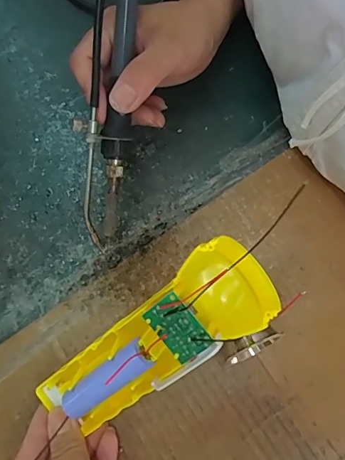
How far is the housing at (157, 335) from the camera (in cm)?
23.4
